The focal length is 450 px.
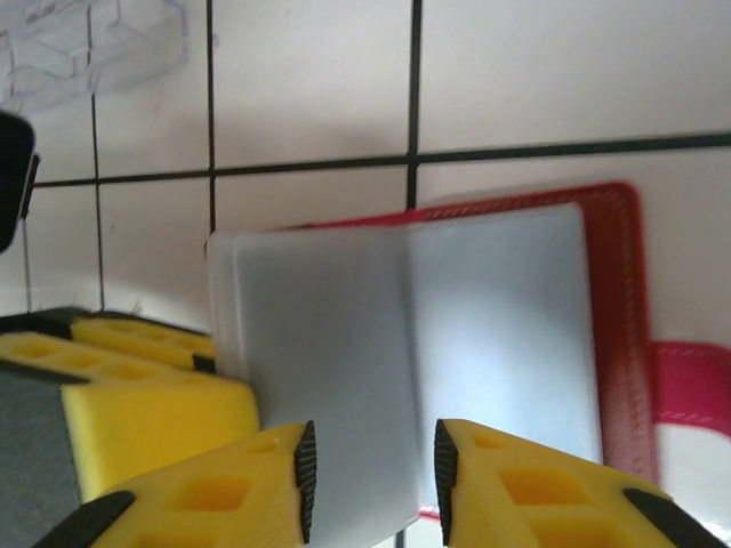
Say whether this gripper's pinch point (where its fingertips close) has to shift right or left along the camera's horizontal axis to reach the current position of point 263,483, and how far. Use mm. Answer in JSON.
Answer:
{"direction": "left", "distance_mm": 17}

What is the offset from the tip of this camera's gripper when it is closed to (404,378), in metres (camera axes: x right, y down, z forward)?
(0.011, -0.002, 0.052)

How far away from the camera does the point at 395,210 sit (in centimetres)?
15.2

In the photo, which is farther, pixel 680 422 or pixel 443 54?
pixel 443 54

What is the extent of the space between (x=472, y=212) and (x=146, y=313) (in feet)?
0.602

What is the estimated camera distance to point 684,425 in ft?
0.370

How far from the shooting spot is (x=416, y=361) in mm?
146

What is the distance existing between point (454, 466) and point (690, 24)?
115 millimetres

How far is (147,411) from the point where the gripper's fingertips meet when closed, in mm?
48

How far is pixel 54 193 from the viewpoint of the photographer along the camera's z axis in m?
0.283

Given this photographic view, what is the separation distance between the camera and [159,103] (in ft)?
0.712

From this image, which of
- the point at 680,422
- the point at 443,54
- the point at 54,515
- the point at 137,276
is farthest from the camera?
the point at 137,276

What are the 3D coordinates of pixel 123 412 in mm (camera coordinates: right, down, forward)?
(-49, 27, 92)

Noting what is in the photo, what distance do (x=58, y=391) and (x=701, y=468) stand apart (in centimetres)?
15.0

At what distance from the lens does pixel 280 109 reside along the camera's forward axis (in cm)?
17.6

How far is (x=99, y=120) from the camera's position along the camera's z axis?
0.811ft

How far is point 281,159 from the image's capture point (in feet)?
0.584

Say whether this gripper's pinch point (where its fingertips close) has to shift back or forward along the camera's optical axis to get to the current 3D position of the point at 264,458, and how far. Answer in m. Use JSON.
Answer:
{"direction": "back", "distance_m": 0.019}

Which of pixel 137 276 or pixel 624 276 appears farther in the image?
pixel 137 276

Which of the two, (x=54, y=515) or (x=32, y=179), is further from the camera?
(x=32, y=179)

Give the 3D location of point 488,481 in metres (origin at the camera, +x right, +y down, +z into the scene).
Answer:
(0.018, 0.030, 0.066)

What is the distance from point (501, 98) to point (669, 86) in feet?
0.135

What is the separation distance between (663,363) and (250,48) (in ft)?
0.595

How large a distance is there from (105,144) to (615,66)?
0.806 ft

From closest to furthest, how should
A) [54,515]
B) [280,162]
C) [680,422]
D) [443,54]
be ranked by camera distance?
[54,515]
[680,422]
[443,54]
[280,162]

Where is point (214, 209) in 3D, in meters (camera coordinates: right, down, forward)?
(-0.068, -0.031, 0.203)

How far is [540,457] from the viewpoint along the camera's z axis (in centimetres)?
7.2
